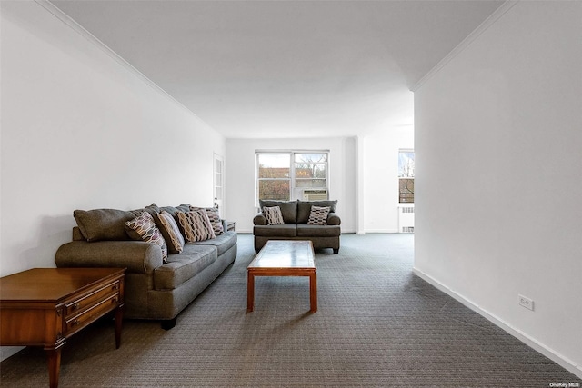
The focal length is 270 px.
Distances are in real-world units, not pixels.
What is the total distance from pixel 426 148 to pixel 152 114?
12.1 ft

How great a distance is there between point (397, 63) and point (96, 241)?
3536 mm

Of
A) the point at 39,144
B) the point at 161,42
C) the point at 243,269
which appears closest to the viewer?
the point at 39,144

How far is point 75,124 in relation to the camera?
246 centimetres

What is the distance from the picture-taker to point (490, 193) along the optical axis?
235 cm

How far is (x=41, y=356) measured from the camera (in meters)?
1.84

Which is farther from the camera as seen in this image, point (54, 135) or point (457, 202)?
point (457, 202)

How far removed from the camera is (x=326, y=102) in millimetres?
4477

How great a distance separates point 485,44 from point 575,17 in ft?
2.59

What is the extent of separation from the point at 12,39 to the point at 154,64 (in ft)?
4.45

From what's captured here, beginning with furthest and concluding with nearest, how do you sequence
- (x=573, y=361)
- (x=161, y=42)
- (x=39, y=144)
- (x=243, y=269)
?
(x=243, y=269), (x=161, y=42), (x=39, y=144), (x=573, y=361)

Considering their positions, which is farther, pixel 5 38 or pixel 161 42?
pixel 161 42

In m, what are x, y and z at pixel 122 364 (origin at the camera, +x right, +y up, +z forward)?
(-1.10, -1.11, 1.77)

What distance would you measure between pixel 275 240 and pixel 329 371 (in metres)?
2.87

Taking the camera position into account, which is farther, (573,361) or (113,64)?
(113,64)

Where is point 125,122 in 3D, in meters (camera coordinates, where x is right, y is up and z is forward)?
(-1.94, 0.84, 3.17)

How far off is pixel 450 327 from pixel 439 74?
8.76 feet

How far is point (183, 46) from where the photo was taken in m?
2.75

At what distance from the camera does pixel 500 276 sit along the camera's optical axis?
224 centimetres

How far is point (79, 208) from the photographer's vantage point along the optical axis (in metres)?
2.49

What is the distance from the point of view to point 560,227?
1741 millimetres

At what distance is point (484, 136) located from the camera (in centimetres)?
242

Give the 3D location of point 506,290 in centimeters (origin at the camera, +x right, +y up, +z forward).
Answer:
(174, -78, 218)
